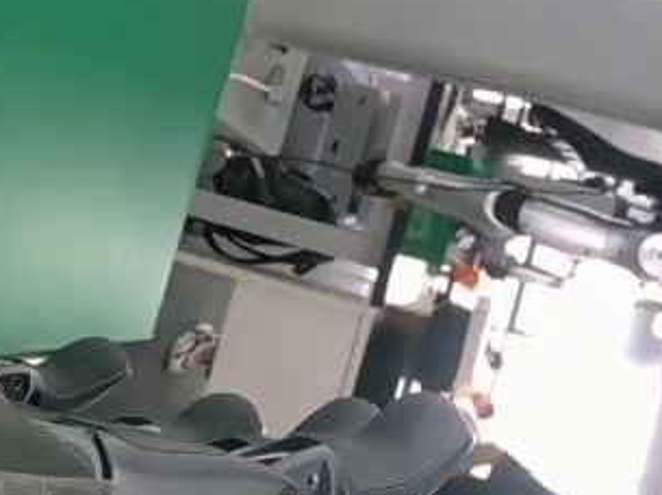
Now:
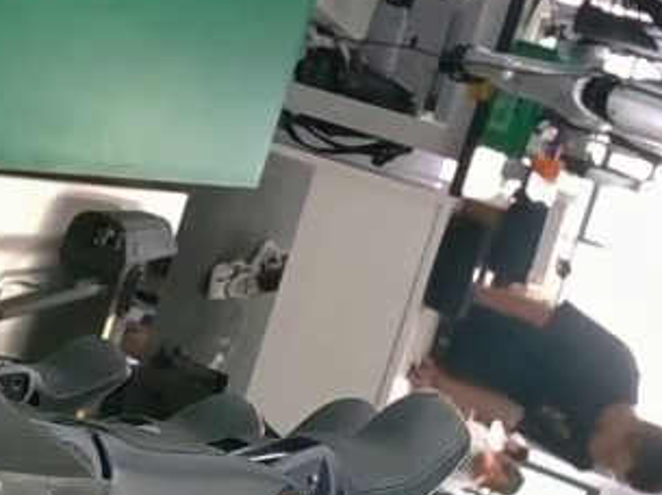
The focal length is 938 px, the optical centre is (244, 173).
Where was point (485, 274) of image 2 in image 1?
[410, 383]
